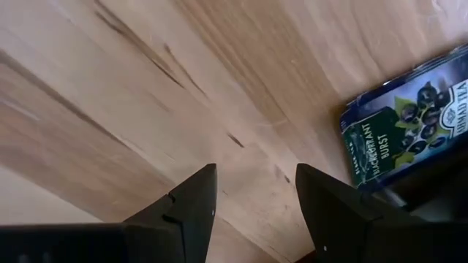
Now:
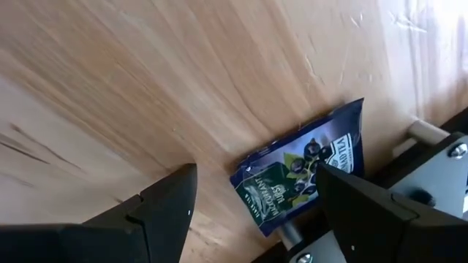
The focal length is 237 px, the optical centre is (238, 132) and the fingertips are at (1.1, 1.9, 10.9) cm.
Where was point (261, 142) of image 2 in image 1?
[371, 82]
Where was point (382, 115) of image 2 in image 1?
out of view
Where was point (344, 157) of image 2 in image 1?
[464, 107]
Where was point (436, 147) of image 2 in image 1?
out of view
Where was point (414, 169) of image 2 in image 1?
out of view
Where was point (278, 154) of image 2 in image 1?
[388, 98]
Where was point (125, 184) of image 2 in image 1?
[238, 116]
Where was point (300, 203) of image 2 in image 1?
[404, 164]
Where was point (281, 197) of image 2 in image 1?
[386, 151]
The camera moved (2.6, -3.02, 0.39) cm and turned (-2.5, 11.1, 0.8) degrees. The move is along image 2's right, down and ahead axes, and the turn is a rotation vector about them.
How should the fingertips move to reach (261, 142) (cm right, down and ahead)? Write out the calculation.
Same point in image 1: (371, 82)
Lens distortion: small
Without the rotation = (371, 82) rotated by (2.5, -11.1, -0.8) degrees = (316, 74)
Disparity in y = 74 - 142 = -68 px
Pixels from centre = 74 - 132 = -58 px
Depth = (focal length * move down - pixels from centre * move ahead) / disparity = (237 * (-3.02) - (-58) * 0.39) / (-68) = (-715.74 - (-22.62)) / (-68) = -693.12 / (-68) = 10.2 cm
Right of the camera = (x - centre x) * depth / focal length = (261 - 238) * 10.2 / 237 = 1.0 cm
Down from the camera = (y - centre y) * depth / focal length = (142 - 132) * 10.2 / 237 = 0.4 cm
Offset = (right, down, depth) - fingertips = (1.0, 0.4, 10.2) - (1.1, 1.9, 10.9) = (-0.1, -1.5, -0.7) cm
Would closing now pinch that exact spot? maybe
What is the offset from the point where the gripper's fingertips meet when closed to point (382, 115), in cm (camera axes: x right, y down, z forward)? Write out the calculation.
Same point in image 1: out of view, so can't triangulate
Estimated depth ≈ 12.5 cm
Right of the camera = (x - centre x) * depth / focal length = (382 - 238) * 12.5 / 237 = 7.6 cm
Down from the camera = (y - centre y) * depth / focal length = (115 - 132) * 12.5 / 237 = -0.9 cm
Offset = (right, down, depth) - fingertips = (7.6, -0.9, 12.5) - (1.1, 1.9, 10.9) = (6.5, -2.8, 1.6) cm
Would closing now pinch that exact spot? no
